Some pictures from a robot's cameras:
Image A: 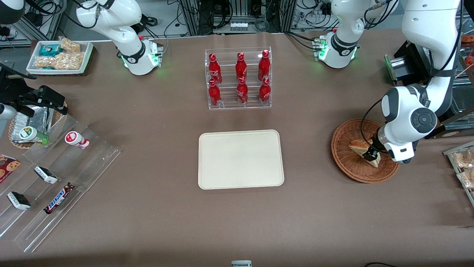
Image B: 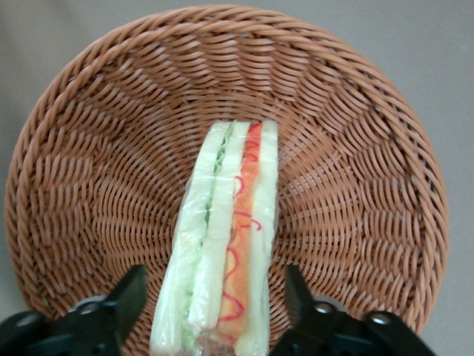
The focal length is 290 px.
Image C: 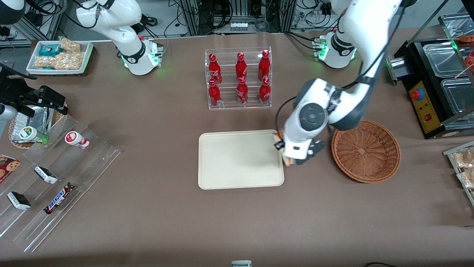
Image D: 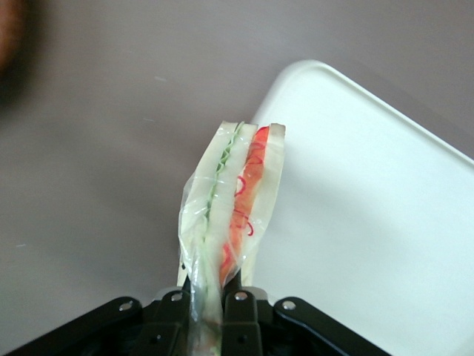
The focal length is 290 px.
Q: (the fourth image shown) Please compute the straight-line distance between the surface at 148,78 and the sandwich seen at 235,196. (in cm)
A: It comes to 19.4 cm.
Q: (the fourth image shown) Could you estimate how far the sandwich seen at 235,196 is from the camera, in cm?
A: About 15.2 cm from the camera.
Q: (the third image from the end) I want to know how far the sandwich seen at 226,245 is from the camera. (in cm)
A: About 13.6 cm.
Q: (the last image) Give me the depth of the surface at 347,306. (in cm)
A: 34.5 cm from the camera.
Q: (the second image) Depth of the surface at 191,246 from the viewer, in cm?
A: I'd estimate 13.6 cm.
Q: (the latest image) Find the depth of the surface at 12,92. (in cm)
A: Approximately 29.4 cm.
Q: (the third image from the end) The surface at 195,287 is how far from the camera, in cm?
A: 12.3 cm or so.
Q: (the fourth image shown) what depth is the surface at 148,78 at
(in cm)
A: That's 28.4 cm.
